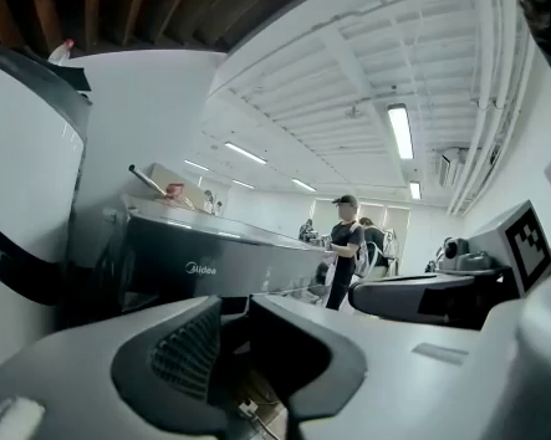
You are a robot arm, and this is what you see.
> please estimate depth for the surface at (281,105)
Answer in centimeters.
264.1 centimeters
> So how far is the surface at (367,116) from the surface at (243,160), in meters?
3.355 meters
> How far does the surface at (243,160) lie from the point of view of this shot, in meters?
4.813 meters
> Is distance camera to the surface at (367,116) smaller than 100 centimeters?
no
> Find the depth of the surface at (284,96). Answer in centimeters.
241.6 centimeters
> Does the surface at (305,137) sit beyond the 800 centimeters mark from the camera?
no
